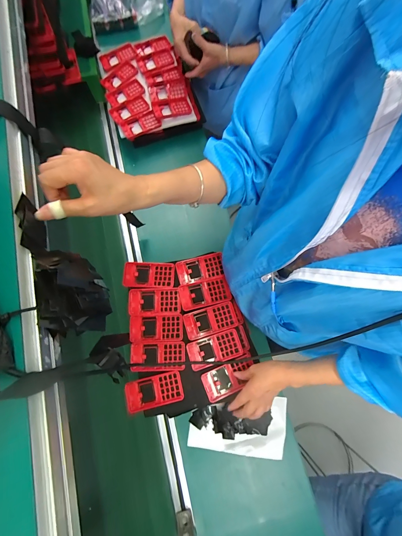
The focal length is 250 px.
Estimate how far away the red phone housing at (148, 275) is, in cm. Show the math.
Edges: (123, 274), (175, 274)
Physical size ≈ 12.8 cm
Apparent size = 175 - 123 = 52 px
Depth = focal length * physical size / apparent size = 250 * 12.8 / 52 = 61.5 cm
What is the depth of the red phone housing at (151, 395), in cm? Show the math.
Edges: (125, 400), (182, 384)
Physical size ≈ 13.1 cm
Apparent size = sqrt((182 - 125)^2 + (400 - 384)^2) = 59 px
Depth = focal length * physical size / apparent size = 250 * 13.1 / 59 = 55.5 cm
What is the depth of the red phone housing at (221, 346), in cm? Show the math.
Edges: (188, 358), (247, 339)
Physical size ≈ 14.4 cm
Apparent size = sqrt((247 - 188)^2 + (358 - 339)^2) = 62 px
Depth = focal length * physical size / apparent size = 250 * 14.4 / 62 = 58.1 cm
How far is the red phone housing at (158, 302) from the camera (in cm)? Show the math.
Edges: (128, 303), (180, 300)
Physical size ≈ 12.5 cm
Apparent size = sqrt((180 - 128)^2 + (303 - 300)^2) = 52 px
Depth = focal length * physical size / apparent size = 250 * 12.5 / 52 = 60.1 cm
